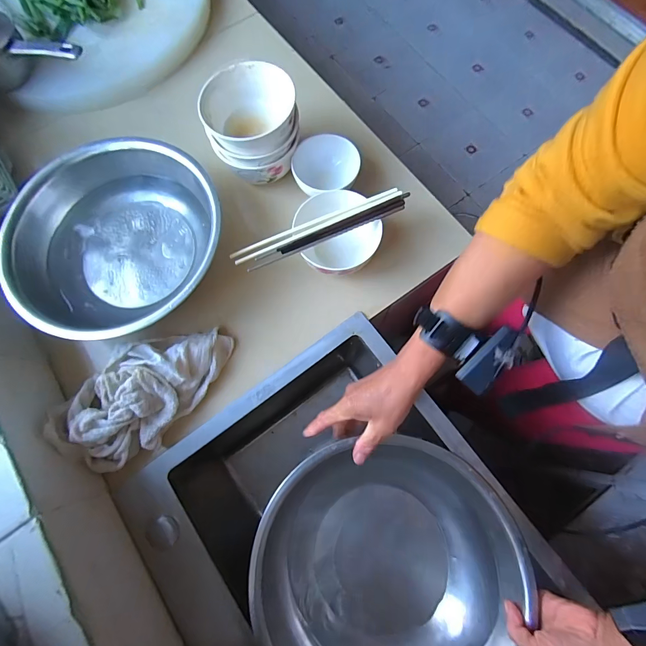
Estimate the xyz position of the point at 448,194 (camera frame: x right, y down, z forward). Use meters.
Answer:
(0.470, -0.482, 1.301)

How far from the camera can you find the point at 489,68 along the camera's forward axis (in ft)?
4.79

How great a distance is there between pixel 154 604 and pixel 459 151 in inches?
61.94

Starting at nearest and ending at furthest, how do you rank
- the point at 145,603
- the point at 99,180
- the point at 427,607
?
the point at 145,603, the point at 427,607, the point at 99,180

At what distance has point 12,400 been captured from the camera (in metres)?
0.43

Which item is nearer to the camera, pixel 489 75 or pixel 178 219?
pixel 178 219

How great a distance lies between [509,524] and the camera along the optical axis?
40.3cm

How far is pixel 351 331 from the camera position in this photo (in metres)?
0.47

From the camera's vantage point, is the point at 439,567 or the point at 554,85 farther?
the point at 554,85

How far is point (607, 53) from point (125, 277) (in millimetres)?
2013

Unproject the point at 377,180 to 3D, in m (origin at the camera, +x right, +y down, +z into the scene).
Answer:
(0.084, -0.222, 0.538)

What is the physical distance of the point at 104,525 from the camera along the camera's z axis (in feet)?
1.28

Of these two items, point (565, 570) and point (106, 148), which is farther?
point (106, 148)

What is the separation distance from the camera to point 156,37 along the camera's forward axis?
0.60 meters

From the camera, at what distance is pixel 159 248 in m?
0.51

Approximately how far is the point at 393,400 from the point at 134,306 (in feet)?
1.24

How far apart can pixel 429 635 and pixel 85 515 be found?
43.0 cm

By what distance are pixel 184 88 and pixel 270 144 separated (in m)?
0.34

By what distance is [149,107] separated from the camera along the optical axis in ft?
2.04

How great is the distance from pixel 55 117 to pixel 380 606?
3.007ft

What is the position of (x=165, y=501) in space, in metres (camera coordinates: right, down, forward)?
(-0.196, 0.222, 0.423)

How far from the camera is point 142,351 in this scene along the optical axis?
43.8 cm

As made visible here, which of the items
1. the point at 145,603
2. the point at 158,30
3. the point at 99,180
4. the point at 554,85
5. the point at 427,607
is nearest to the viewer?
the point at 145,603
